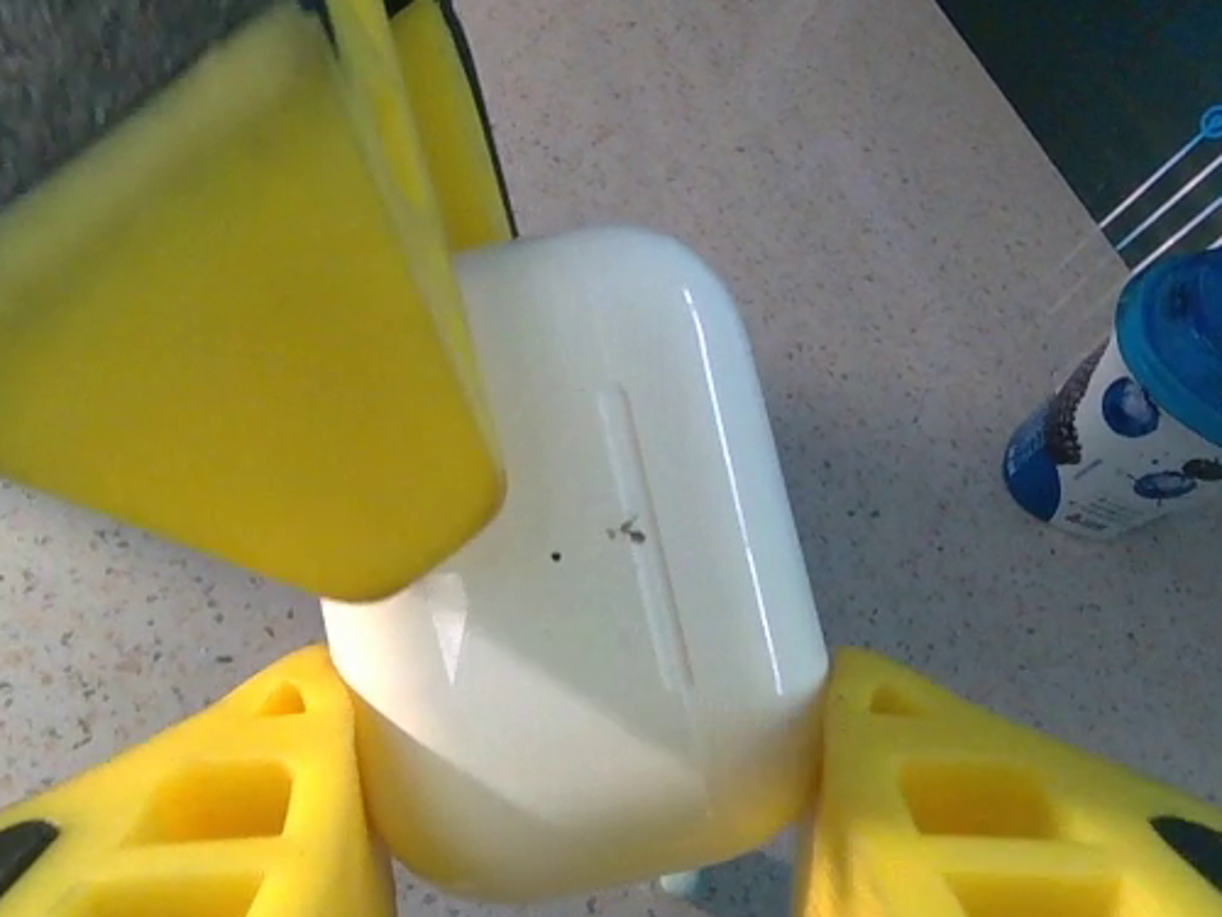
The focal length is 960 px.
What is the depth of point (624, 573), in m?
0.081
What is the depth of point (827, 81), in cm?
57.7
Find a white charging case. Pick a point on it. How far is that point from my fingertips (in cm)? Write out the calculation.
Where the fingertips would meet: at (597, 717), depth ≈ 9.3 cm
White charging case: at (587, 695), depth ≈ 7.9 cm
Ahead = object depth - fingertip depth = 7.9 - 9.3 = -1.4 cm
Right of the fingertips ≈ -0.1 cm
Down from the fingertips ≈ -0.7 cm
Straight-line distance = sqrt(ahead^2 + right^2 + down^2) = sqrt((-1.4)^2 + (-0.1)^2 + (-0.7)^2) = 1.6 cm
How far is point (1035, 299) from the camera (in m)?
0.514
